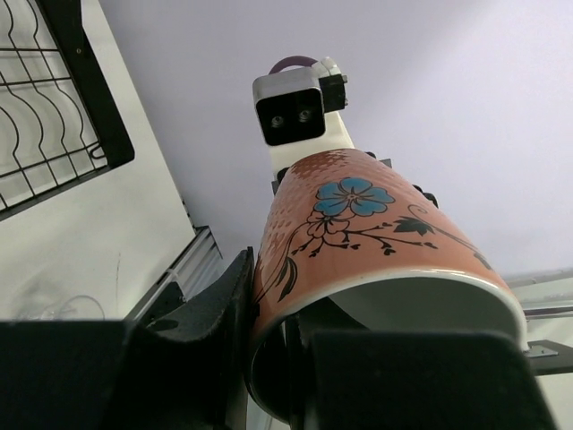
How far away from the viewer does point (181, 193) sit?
2.572ft

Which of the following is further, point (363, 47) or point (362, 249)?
point (363, 47)

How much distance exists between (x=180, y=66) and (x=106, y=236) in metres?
0.349

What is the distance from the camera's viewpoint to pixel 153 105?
2.295 feet

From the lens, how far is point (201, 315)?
0.082 metres

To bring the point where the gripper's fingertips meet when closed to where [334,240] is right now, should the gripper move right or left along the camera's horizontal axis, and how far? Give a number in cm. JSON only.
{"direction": "right", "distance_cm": 1.9}

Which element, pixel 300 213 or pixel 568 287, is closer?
pixel 300 213

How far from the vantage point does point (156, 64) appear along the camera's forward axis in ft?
2.178

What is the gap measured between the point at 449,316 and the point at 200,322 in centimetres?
8.8

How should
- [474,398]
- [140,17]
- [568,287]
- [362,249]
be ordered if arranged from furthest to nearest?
[568,287]
[140,17]
[362,249]
[474,398]

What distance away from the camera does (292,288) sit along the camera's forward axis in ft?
0.299

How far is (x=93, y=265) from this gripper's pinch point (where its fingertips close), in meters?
0.435

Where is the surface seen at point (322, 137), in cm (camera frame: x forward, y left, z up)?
(23.6, -2.5, 5.4)

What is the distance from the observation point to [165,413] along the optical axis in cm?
4.7

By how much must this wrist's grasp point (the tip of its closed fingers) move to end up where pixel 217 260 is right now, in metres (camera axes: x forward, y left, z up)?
(0.679, 0.155, -0.084)

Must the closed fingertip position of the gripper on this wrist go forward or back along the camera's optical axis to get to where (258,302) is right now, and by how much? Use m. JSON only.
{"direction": "back", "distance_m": 0.048}

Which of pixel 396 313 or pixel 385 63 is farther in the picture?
pixel 385 63

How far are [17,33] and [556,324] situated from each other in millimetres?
1151

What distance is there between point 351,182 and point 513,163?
0.654 meters

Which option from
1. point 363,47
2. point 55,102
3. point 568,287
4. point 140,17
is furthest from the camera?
point 568,287

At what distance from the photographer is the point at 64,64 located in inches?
18.57

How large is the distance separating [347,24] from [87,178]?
0.475 m

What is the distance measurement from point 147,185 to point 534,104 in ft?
2.255

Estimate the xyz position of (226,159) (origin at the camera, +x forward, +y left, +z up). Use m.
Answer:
(0.726, 0.122, 0.121)

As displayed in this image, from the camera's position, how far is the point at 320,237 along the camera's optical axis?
0.101 meters

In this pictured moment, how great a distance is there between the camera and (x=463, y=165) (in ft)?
2.153

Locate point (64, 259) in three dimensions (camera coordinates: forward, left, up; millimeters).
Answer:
(448, 284, -54)
